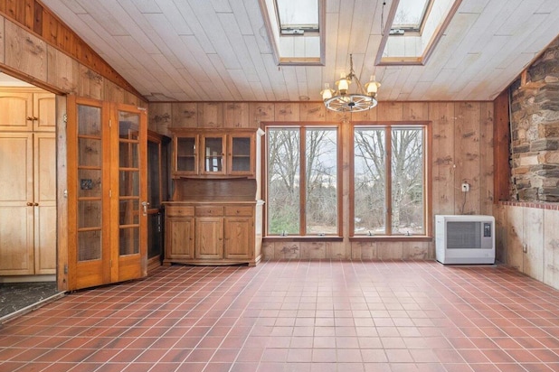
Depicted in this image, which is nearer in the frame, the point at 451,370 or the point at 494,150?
the point at 451,370

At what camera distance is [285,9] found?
3.60 metres

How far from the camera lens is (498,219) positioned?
4756 mm

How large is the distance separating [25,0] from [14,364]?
10.2 feet

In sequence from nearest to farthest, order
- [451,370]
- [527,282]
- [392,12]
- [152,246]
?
1. [451,370]
2. [392,12]
3. [527,282]
4. [152,246]

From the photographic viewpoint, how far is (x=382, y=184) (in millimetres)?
5052

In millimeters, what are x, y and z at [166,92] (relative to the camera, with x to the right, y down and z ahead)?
(-1747, -1452, 4791)

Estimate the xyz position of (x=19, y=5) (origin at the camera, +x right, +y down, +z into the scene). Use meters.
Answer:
(-2.39, -1.66, 2.85)

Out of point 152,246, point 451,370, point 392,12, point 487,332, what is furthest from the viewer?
point 152,246

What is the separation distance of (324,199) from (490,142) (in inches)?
110

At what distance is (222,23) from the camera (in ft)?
10.9

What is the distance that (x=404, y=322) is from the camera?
104 inches

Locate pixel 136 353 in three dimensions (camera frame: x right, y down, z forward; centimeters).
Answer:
(-102, 120, 220)

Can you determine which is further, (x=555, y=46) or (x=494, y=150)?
(x=494, y=150)

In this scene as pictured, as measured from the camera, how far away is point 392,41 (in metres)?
3.99

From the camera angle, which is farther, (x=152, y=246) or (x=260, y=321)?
(x=152, y=246)

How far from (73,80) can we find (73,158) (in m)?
0.91

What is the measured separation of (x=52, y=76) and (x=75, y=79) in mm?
330

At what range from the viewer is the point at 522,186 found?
444 centimetres

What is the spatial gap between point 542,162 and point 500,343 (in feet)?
9.47

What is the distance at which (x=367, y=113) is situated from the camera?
4.97 m

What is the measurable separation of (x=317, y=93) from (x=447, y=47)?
1.79 meters

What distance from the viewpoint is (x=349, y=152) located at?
500cm
